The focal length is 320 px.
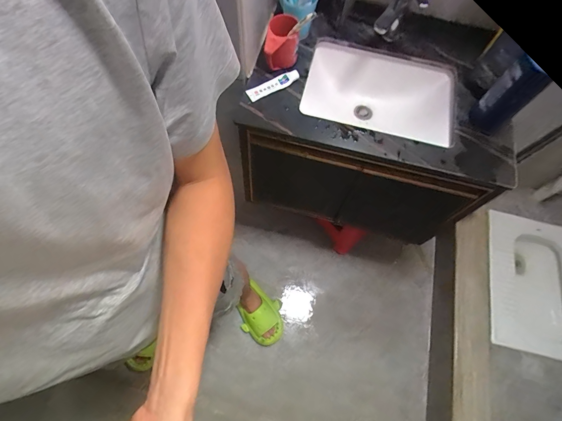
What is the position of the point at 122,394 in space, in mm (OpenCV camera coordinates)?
(-594, 687, 1206)

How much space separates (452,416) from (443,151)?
3.212 feet

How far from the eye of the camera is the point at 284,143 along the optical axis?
819 mm

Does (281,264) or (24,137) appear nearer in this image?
(24,137)

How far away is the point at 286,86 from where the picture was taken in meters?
0.857

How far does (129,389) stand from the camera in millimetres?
1221

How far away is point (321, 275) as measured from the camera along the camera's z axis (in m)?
1.386

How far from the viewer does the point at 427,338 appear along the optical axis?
1304mm

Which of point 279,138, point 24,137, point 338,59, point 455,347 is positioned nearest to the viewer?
point 24,137

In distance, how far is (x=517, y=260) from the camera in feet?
4.497

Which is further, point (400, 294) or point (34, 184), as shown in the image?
point (400, 294)

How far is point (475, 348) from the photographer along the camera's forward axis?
1.165 m

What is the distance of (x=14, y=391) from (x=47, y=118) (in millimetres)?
308

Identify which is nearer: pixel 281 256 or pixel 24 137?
pixel 24 137

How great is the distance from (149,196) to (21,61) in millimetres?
149

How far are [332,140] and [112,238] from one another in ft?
2.002

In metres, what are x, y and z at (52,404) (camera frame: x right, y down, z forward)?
(-0.802, 0.682, 1.130)

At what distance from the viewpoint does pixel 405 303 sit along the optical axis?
1.351 m

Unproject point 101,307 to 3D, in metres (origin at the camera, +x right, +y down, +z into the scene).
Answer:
(-0.189, 0.103, 0.340)

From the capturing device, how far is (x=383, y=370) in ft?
4.277

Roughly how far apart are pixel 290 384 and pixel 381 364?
0.376 metres

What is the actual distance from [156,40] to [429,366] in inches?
57.51

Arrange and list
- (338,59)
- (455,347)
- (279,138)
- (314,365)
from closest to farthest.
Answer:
(279,138) → (338,59) → (455,347) → (314,365)
